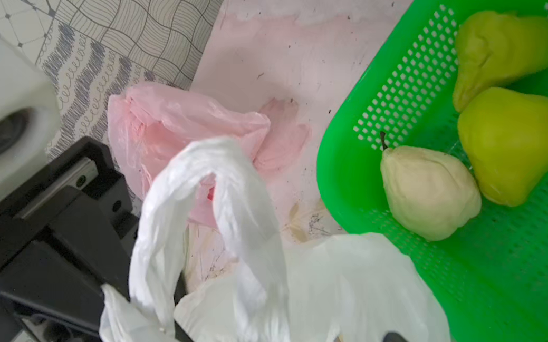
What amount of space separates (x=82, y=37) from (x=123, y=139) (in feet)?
0.752

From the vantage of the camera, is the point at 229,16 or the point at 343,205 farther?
the point at 229,16

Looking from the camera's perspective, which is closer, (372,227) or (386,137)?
(372,227)

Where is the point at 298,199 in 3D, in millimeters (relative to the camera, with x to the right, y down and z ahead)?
(28, 34, 471)

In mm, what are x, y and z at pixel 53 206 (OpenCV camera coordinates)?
(-93, 14, 139)

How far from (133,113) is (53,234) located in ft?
1.113

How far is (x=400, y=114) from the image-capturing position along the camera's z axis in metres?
0.374

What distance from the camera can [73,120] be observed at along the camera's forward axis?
584mm

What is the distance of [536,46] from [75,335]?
36.6cm

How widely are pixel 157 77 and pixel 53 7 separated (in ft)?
0.702

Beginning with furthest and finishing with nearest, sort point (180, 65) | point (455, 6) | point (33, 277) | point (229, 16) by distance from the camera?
point (180, 65) > point (229, 16) > point (455, 6) > point (33, 277)

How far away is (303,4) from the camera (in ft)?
1.783

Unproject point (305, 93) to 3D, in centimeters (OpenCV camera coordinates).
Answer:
(4.0, -10.2, 50.3)

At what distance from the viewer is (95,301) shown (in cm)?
12.5

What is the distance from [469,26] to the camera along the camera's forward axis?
32.5cm

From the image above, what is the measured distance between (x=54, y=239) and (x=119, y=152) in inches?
14.35

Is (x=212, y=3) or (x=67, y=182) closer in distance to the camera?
(x=67, y=182)

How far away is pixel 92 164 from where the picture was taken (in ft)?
0.538

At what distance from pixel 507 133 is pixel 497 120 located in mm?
11

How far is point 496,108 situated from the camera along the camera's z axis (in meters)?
0.297

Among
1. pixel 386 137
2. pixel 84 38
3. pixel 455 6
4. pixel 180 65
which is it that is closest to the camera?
pixel 455 6

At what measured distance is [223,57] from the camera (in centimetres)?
62.9

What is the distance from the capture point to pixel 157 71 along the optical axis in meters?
0.675
